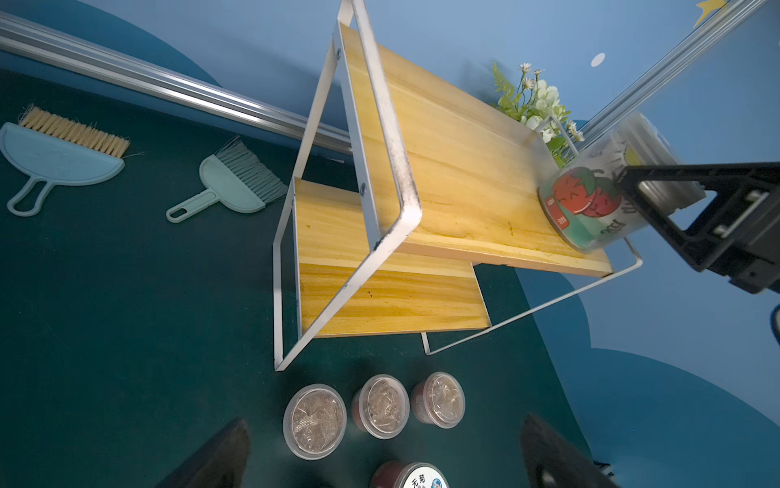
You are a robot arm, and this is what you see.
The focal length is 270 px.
1. left or right of the gripper, the shelf board at (480, 161)?
Options: right | left
right
2. What distance separates the jar at (380, 402) from the camera?
Options: 0.239 metres | 0.386 metres
0.386 metres
3. Relative to my fingertips, how far to the side is the jar at (380, 402)?
left 0.006 metres
4. In the robot's wrist image, does the tool tip move up or down to aim at the shelf board at (480, 161)?
Options: up | down
up
5. How far forward of the tool tip is the shelf board at (480, 161), along the tool axis?
Options: 0.096 metres | 0.185 metres
0.185 metres
